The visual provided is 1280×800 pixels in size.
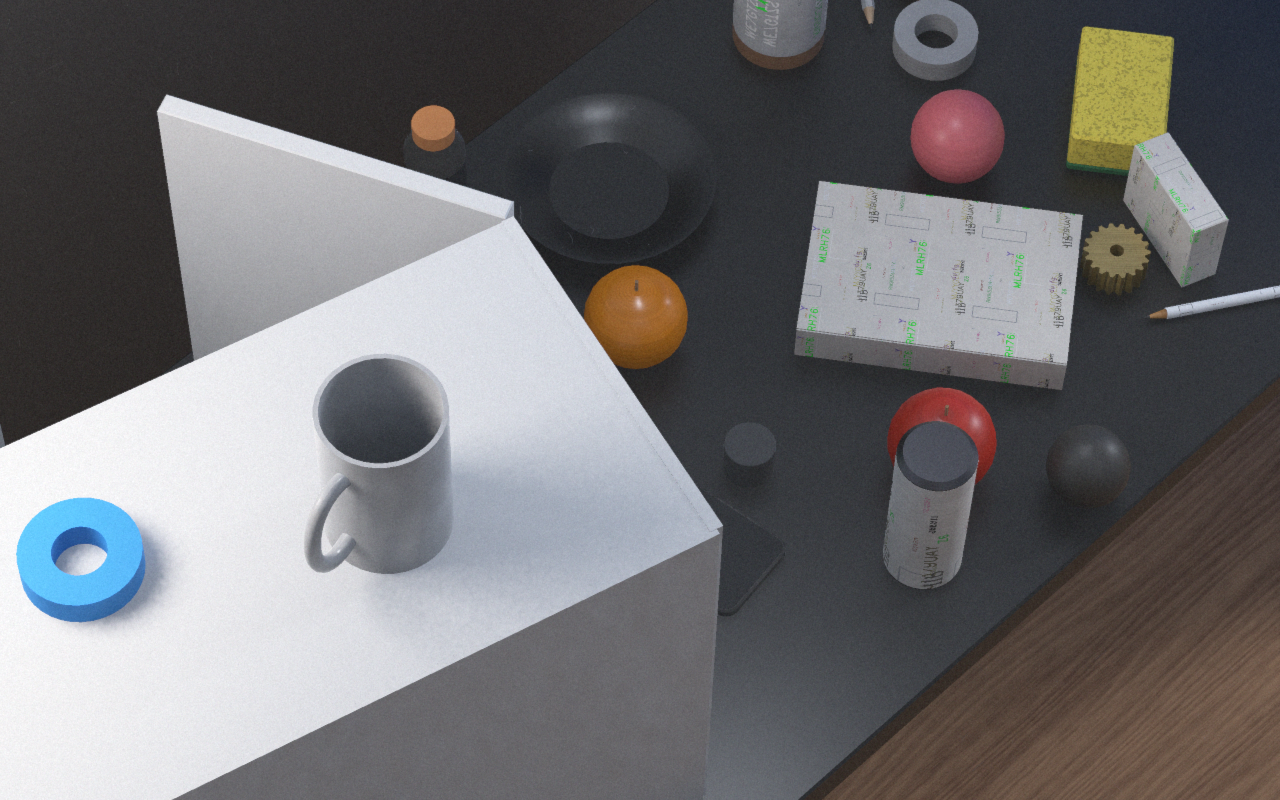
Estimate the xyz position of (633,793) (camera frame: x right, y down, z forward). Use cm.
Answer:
(-0.4, 24.7, 241.7)

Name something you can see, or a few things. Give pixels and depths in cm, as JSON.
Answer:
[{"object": "book", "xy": [939, 285], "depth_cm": 266.9}, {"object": "mug", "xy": [381, 497], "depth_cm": 211.5}]

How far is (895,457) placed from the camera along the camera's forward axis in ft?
8.14

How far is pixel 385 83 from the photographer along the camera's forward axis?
319.8 cm

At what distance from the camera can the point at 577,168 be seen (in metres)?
2.75

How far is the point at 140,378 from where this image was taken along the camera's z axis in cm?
321.2

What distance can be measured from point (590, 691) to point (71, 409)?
3.292ft

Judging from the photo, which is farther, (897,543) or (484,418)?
(897,543)

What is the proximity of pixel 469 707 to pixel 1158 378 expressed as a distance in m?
0.68

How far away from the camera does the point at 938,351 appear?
2644 millimetres

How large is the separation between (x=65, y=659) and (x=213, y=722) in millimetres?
94

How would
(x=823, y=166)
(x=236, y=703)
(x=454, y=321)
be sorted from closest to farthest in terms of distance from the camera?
(x=236, y=703) → (x=454, y=321) → (x=823, y=166)

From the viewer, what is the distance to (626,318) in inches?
102.96

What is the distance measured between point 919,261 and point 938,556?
0.25 metres

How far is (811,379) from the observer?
266.3 cm

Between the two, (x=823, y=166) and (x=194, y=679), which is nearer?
(x=194, y=679)

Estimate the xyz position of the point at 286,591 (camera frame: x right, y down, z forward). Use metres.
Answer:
(-0.200, 0.108, 2.177)

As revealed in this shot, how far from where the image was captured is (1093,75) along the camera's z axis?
9.062 ft
